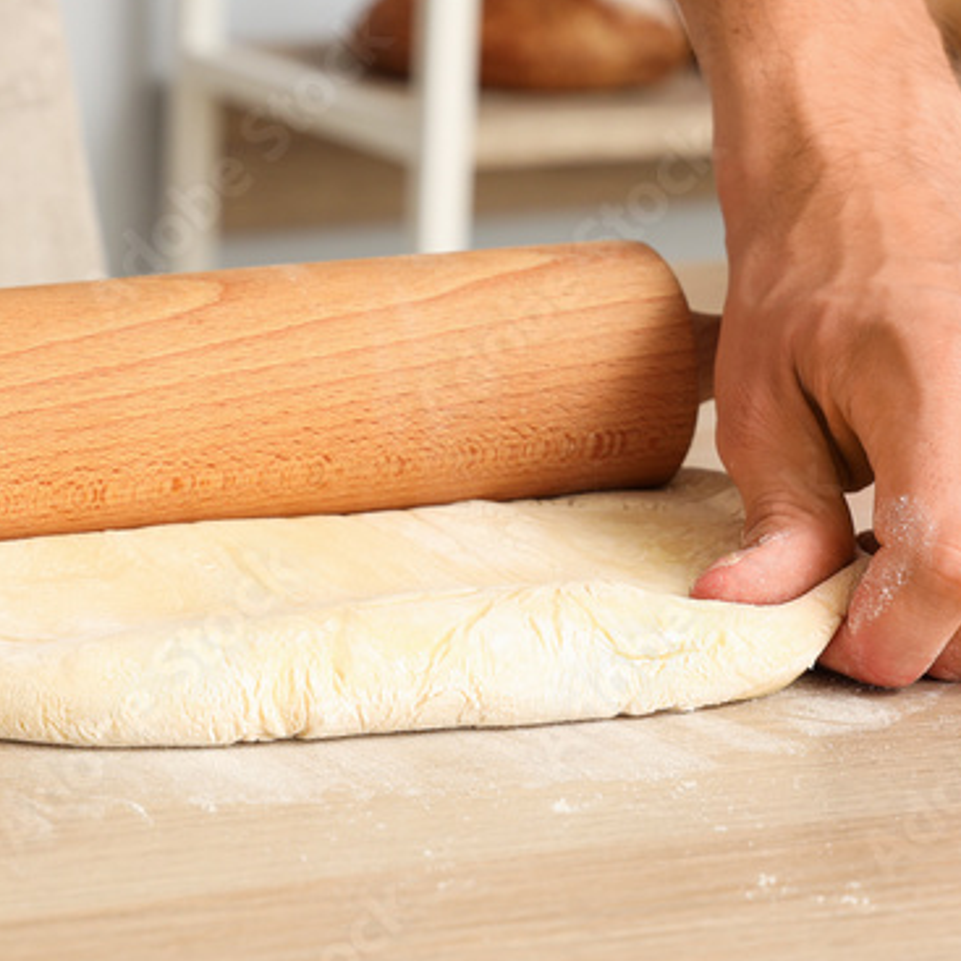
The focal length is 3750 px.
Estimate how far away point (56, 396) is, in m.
0.953
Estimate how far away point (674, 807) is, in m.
0.832
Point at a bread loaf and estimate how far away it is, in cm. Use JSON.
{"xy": [538, 27], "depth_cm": 205.2}
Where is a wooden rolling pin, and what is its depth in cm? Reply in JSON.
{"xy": [231, 399], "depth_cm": 96.6}
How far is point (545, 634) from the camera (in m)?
0.882
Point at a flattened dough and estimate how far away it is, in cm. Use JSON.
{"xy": [297, 621], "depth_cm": 88.0}
